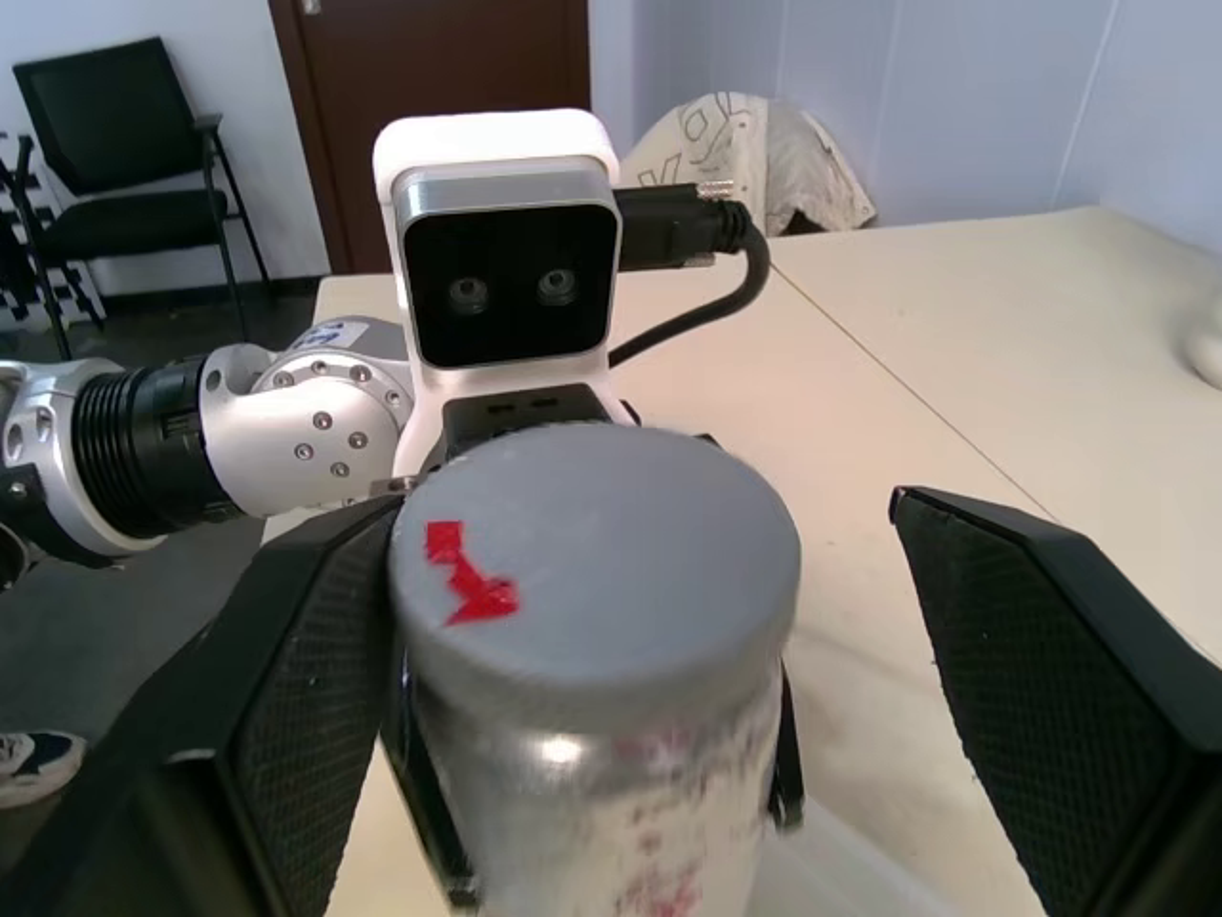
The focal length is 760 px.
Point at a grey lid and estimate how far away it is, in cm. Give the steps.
Position in the image: (652, 554)
Endpoints: (390, 577), (797, 577)
Span in pixels = 797 − 390 = 407 px
True span ≈ 4.4 cm
Depth = focal length × true span / span in pixels = 760 × 4.4 / 407 = 8.2 cm
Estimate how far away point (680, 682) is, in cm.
7.1
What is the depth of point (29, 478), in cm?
22.8
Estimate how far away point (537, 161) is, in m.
0.140
